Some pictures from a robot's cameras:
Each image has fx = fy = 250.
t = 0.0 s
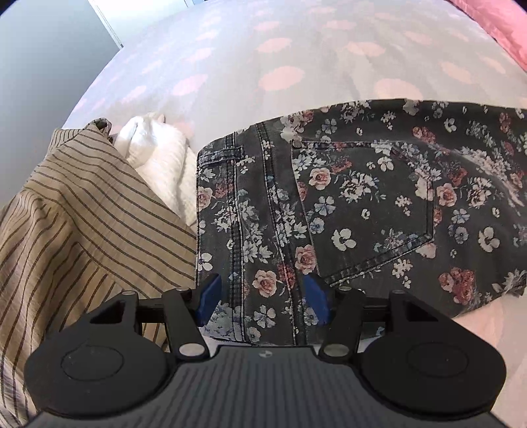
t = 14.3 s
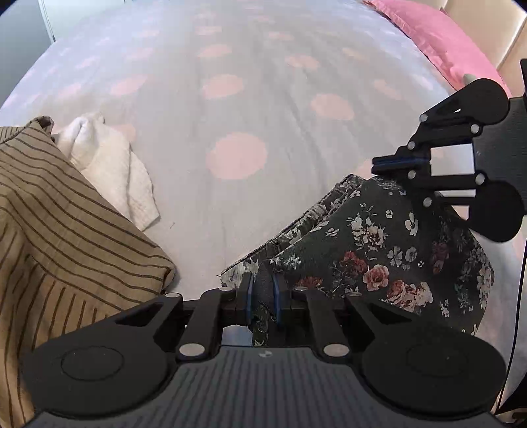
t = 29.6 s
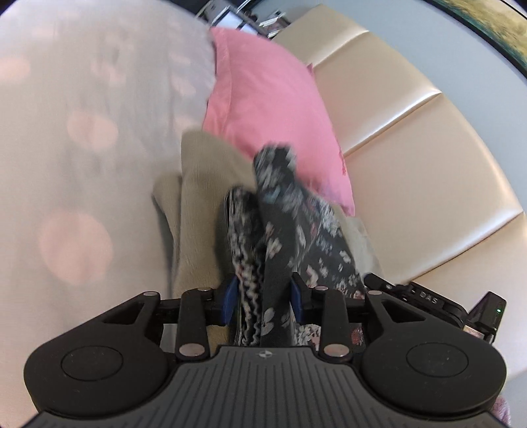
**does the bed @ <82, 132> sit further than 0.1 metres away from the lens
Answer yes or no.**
yes

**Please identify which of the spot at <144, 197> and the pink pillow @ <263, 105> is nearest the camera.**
spot at <144, 197>

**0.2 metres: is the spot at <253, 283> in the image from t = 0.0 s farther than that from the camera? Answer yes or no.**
no

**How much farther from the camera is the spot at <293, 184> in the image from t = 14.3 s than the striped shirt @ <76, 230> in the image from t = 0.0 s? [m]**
0.078

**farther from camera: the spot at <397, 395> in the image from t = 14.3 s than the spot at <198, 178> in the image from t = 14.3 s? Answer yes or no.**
no

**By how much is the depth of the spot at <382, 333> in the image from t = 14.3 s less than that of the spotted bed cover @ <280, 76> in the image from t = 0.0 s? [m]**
0.253

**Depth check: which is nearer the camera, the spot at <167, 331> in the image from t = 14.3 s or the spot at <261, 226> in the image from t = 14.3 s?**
spot at <167, 331> in the image from t = 14.3 s

